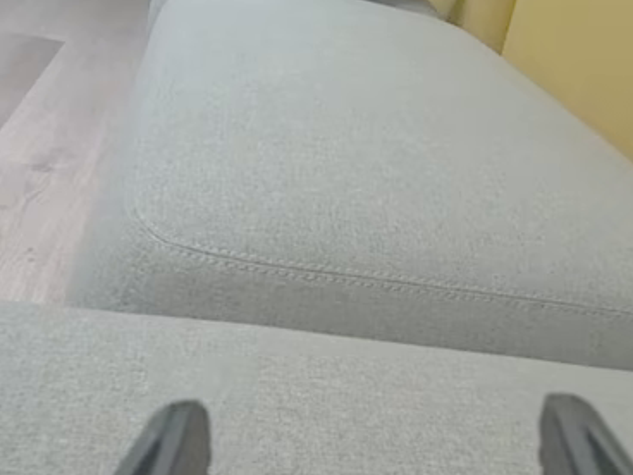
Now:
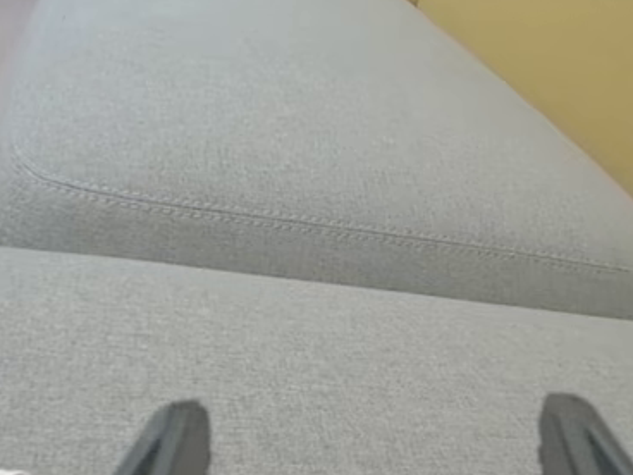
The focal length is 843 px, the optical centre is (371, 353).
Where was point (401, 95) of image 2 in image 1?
[500, 153]
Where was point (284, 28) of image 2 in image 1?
[382, 86]
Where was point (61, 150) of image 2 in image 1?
[181, 214]
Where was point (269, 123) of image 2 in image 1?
[376, 184]
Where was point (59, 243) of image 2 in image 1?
[180, 304]
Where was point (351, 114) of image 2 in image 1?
[454, 174]
